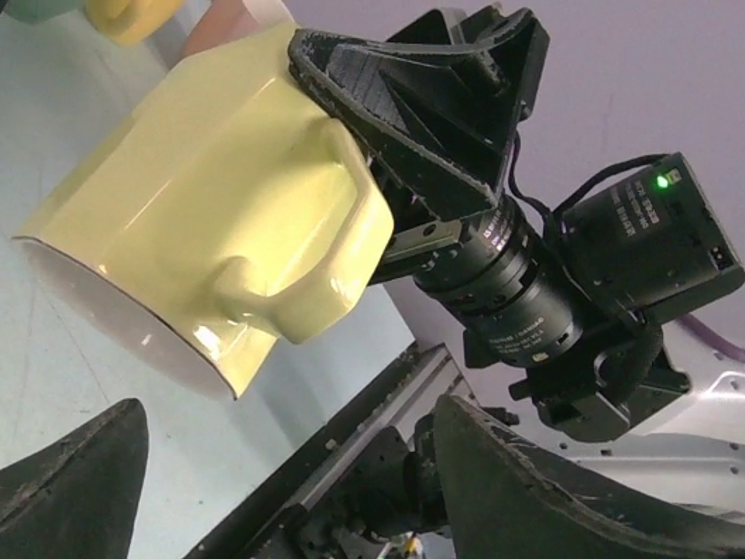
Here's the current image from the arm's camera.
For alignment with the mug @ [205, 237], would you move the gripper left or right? Left.
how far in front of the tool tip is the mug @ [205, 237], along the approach 4.2 cm.
